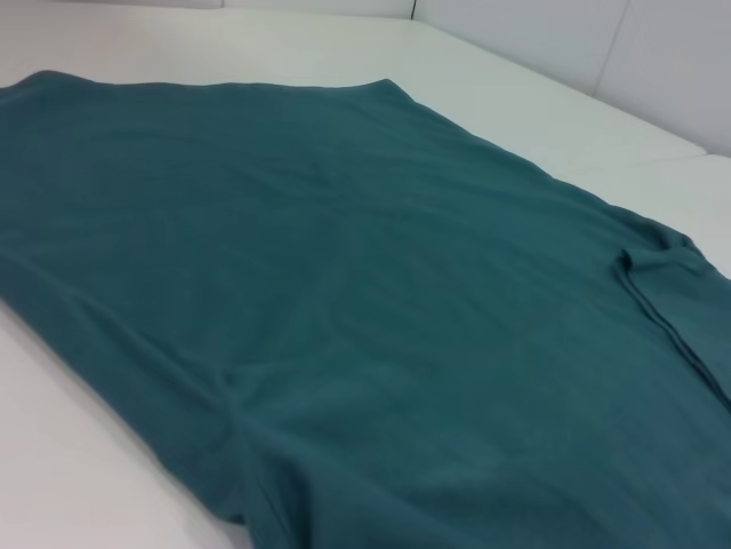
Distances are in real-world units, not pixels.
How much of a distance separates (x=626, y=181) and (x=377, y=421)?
510 millimetres

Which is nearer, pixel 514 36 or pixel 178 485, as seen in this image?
pixel 178 485

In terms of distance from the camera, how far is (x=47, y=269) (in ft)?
1.27

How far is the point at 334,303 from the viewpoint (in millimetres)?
417

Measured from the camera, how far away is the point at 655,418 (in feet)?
1.27

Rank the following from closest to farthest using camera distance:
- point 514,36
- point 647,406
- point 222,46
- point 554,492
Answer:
point 554,492
point 647,406
point 222,46
point 514,36

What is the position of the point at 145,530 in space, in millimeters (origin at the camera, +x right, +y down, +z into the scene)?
(-81, 96, 267)

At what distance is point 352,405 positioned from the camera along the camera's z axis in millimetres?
342

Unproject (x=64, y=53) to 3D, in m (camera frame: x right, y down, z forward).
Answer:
(-0.299, -0.230, 0.716)

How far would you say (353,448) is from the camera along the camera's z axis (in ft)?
1.04

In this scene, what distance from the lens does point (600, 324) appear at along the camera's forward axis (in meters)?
0.46

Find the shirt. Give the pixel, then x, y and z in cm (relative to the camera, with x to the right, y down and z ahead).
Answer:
(343, 296), at (-0.9, 1.1, 42.5)

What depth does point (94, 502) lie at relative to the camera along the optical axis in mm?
272

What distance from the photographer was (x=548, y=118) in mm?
889

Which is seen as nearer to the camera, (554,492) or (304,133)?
(554,492)

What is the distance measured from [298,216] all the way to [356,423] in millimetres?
213

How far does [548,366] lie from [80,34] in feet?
2.11

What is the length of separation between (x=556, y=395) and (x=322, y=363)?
131 millimetres
